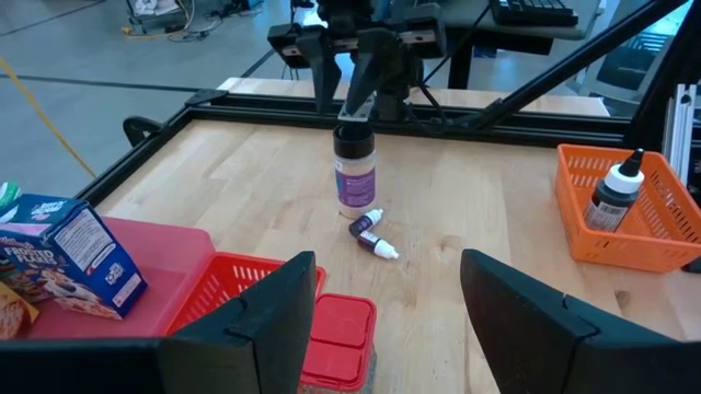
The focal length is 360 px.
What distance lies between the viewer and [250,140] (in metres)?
0.586

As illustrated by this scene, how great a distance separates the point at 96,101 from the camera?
2.647 meters

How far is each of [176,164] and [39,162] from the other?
2.236 meters

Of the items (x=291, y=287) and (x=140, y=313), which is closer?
(x=291, y=287)

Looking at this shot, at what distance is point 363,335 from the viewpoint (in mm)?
241

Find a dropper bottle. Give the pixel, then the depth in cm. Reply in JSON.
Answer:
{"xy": [370, 238], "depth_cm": 39.2}

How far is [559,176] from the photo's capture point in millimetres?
438

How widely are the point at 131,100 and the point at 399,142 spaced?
277.9 centimetres

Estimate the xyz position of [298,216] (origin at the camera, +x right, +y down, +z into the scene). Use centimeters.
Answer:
(-6.9, 2.0, 44.9)

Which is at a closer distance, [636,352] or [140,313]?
[636,352]

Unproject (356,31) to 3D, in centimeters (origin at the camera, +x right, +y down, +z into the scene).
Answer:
(0.3, -16.7, 34.8)

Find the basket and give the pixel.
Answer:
(236, 289)

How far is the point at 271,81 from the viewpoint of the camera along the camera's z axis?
74.5cm

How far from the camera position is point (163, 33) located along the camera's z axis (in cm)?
381.5

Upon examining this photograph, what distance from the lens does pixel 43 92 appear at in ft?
9.243

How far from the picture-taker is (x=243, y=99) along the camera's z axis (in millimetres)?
656

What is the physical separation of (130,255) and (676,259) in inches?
21.77

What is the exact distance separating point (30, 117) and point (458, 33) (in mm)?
3117

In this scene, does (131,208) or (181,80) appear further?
(181,80)
